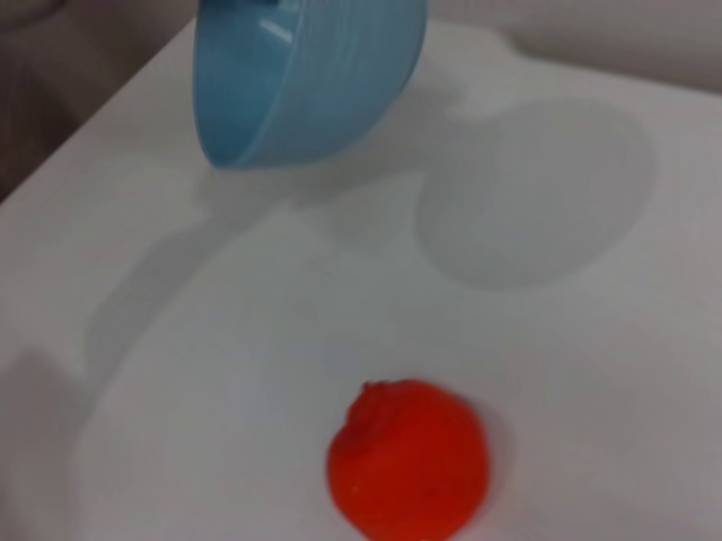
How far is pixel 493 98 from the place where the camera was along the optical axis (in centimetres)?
50.2

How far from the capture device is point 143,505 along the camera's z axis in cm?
41.3

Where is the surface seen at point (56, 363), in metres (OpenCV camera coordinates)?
(-0.236, 0.069, 0.523)

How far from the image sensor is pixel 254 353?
0.449 m

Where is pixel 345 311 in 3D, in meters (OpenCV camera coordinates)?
(-0.015, 0.026, 0.439)

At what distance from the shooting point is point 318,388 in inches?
16.23

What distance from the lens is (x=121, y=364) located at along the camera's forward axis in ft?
1.620

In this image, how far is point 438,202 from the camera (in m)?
0.463

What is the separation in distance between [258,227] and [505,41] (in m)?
0.240

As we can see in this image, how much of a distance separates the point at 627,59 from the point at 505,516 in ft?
1.109

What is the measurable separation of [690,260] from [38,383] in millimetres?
454

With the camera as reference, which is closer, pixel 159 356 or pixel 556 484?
pixel 556 484

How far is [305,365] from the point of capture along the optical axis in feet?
1.398

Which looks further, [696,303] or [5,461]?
[5,461]

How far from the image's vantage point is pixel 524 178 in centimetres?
44.5

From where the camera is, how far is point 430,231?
1.480 feet

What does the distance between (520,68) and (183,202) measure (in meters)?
0.292

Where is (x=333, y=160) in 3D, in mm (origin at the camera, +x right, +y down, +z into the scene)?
(-28, -87, 532)

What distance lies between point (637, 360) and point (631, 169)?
0.425 feet

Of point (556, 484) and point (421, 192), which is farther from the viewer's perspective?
point (421, 192)

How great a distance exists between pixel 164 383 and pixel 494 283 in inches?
9.15
